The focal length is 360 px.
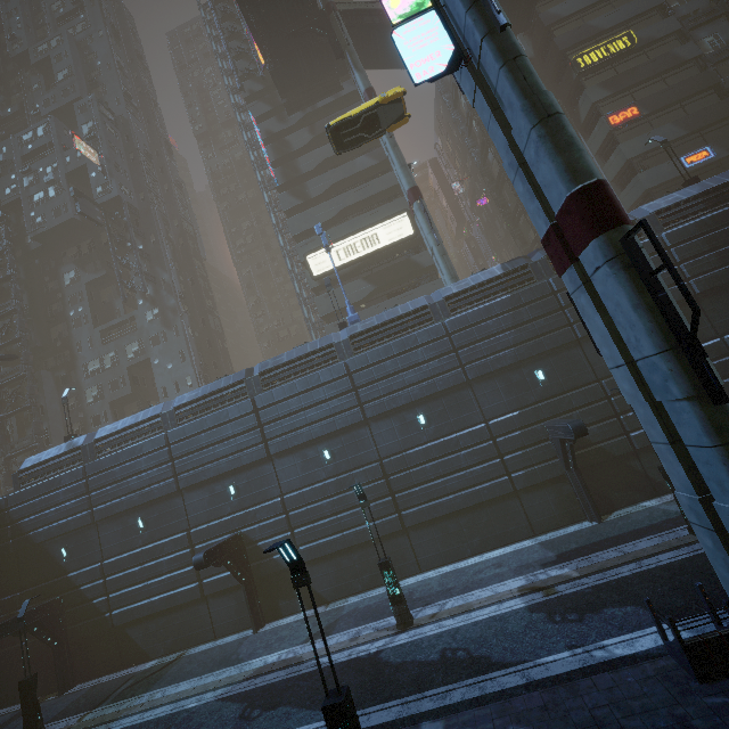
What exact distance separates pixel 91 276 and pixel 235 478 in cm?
3723

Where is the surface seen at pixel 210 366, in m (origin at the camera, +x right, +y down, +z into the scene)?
(-19.12, 0.21, 45.16)

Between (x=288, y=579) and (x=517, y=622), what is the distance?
12.6 metres

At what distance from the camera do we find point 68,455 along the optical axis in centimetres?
2391

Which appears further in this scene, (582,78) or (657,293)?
(582,78)

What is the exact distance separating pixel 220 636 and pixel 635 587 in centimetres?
2014

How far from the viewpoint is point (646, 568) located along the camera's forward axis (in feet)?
39.8

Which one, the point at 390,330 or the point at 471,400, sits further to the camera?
the point at 390,330

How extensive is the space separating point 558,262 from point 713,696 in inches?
374

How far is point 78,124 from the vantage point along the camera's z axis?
142ft

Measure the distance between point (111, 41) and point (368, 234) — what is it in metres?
49.0

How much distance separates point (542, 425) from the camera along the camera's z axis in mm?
18625

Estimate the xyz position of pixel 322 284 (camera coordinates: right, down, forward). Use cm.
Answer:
(-398, -769, 3491)

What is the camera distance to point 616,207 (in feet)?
23.8

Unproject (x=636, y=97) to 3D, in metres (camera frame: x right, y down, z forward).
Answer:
(22.81, -22.43, 30.61)

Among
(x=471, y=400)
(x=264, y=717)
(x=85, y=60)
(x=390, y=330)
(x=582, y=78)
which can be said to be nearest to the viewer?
(x=264, y=717)

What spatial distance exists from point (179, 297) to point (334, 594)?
35.7 meters

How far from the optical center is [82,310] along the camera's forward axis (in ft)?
140

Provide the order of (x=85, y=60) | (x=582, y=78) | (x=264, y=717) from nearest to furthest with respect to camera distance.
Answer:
(x=264, y=717) → (x=582, y=78) → (x=85, y=60)

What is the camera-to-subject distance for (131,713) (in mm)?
15203

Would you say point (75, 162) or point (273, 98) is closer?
point (273, 98)

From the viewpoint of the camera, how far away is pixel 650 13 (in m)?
31.6

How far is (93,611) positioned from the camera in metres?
21.3
